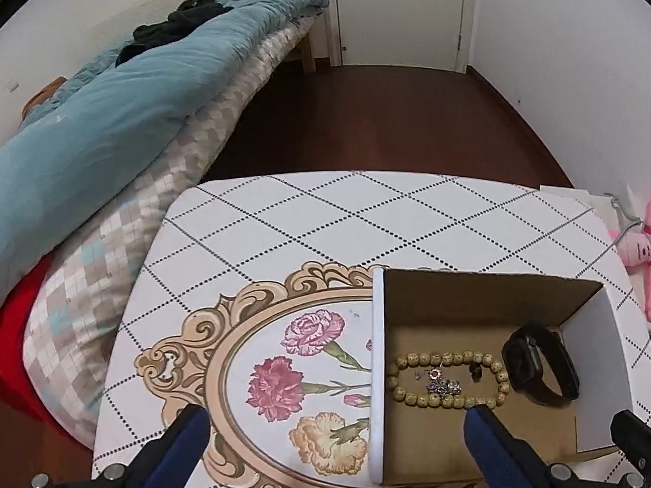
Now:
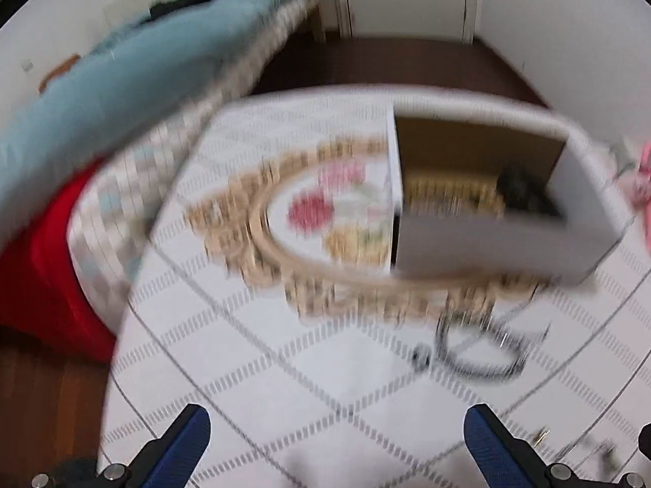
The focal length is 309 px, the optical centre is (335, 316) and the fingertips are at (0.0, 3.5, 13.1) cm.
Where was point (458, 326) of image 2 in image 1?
out of view
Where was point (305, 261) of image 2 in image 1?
[270, 461]
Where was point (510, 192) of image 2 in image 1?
[518, 368]
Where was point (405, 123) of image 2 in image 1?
[395, 276]
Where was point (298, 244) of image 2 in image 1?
[261, 433]
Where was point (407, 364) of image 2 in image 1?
out of view
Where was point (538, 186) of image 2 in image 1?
[551, 344]
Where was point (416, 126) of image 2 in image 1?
[408, 278]
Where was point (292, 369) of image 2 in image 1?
out of view
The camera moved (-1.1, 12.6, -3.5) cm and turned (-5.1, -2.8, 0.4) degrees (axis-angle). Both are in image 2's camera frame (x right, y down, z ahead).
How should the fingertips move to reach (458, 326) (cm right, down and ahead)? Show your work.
In image 1: out of view, so can't triangulate
Depth ≈ 20.7 cm
Right of the camera ≈ 8.8 cm
Down from the camera ≈ 0.8 cm
Offset = (right, down, depth) - fingertips = (8.8, 0.8, 20.7) - (0.0, 3.5, 13.1) = (8.8, -2.7, 7.6) cm
Would the fingertips close on that exact spot? no
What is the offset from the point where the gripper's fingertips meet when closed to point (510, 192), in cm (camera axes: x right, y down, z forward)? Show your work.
In image 1: (518, 368)
Lens distortion: too large to triangulate
Depth ≈ 22.1 cm
Right of the camera ≈ 15.1 cm
Down from the camera ≈ -10.8 cm
Offset = (right, down, depth) - fingertips = (15.1, -10.8, 22.1) - (0.0, 3.5, 13.1) = (15.1, -14.3, 9.0) cm
Would the fingertips close on that exact spot? no
